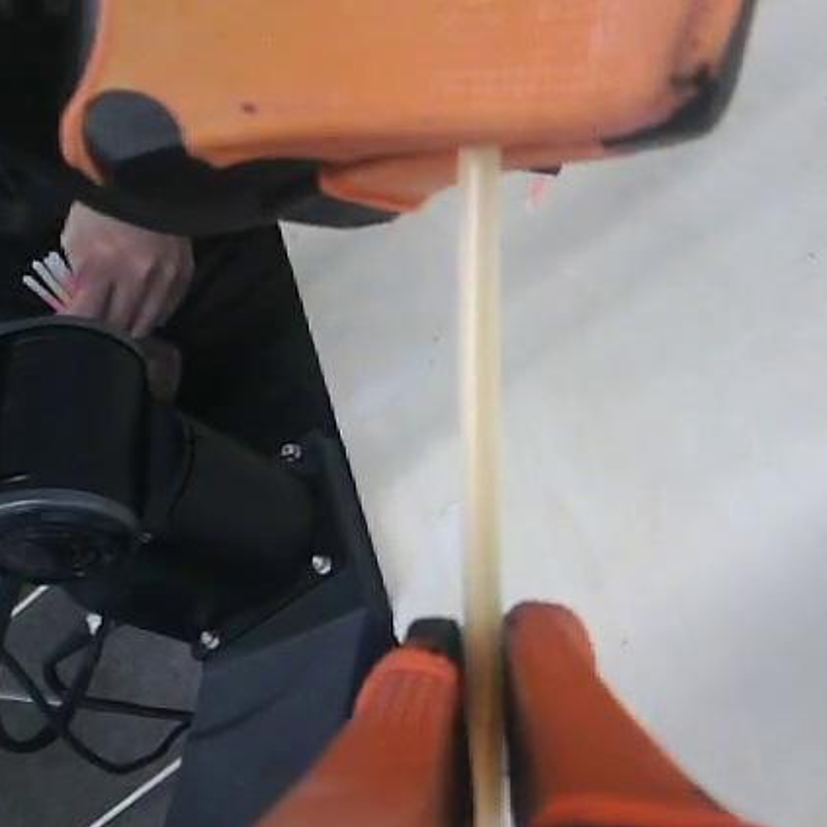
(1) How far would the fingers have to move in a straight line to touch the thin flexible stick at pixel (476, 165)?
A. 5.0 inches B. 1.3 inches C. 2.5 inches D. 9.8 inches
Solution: C. 2.5 inches
